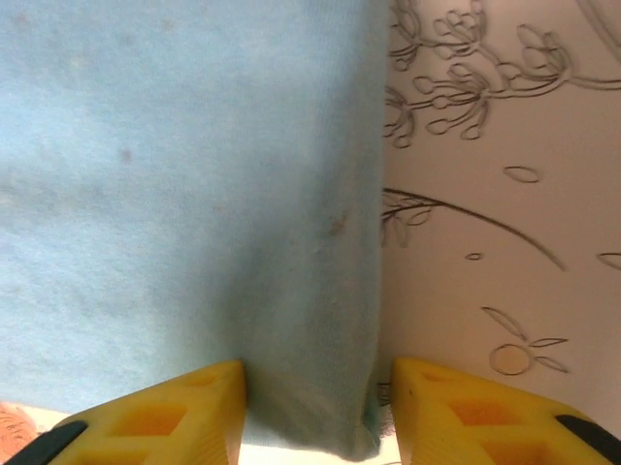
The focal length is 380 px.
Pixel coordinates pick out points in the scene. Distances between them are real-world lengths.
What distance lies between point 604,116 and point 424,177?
0.03 metres

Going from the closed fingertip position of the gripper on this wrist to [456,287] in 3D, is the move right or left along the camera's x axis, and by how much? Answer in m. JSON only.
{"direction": "right", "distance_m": 0.031}

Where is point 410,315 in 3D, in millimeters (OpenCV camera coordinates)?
(23, 20, 89)

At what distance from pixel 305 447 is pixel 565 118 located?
0.10 meters

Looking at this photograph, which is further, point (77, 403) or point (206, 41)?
point (77, 403)

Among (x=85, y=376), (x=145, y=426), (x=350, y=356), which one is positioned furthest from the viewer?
(x=85, y=376)

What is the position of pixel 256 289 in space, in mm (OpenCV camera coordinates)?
(-14, 14, 95)

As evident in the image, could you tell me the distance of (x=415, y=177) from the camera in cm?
8.2

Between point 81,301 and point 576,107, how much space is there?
0.14 m

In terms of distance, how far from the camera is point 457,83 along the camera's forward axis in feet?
0.25

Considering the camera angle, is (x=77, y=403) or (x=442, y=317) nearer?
(x=442, y=317)

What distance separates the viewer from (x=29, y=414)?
135 millimetres

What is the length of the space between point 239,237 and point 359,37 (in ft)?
0.17

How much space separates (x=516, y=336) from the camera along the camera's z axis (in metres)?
0.08

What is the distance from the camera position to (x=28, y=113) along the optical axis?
4.08 inches

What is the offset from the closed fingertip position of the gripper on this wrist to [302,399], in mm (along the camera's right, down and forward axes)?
(-4, 6, 1)

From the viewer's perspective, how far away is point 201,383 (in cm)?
7.8

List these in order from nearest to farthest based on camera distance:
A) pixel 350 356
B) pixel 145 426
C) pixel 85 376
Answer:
pixel 145 426, pixel 350 356, pixel 85 376

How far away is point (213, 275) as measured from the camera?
98 millimetres

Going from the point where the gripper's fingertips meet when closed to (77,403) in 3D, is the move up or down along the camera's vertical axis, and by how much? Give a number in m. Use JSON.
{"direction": "down", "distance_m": 0.022}

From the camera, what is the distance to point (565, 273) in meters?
0.08

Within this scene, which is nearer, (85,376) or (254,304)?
(254,304)

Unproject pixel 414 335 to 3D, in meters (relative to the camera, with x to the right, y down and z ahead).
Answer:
(0.024, 0.025, 0.090)

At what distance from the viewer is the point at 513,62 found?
0.238ft

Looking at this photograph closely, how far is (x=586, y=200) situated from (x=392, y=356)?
0.177 ft

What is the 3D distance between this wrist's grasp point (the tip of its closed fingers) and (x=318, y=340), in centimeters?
1.0

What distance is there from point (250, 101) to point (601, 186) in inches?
2.93
